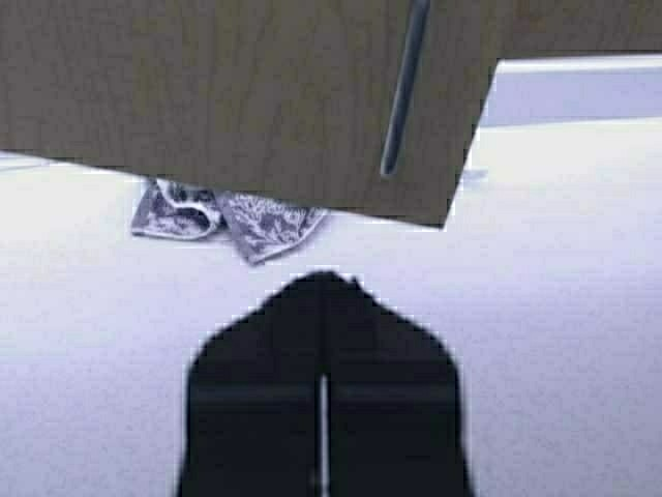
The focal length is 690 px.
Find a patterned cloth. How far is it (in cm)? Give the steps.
Position in the image: (265, 228)
Edges: (138, 206), (303, 240)
Span in the image = √((303 - 138)² + (240 - 206)²) = 168 px
True span ≈ 17.6 cm
Distance from the camera = focal length × true span / span in the image = 690 × 17.6 / 168 = 72.3 cm
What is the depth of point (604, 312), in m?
0.728
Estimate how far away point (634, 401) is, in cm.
65.4
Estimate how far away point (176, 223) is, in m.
0.722
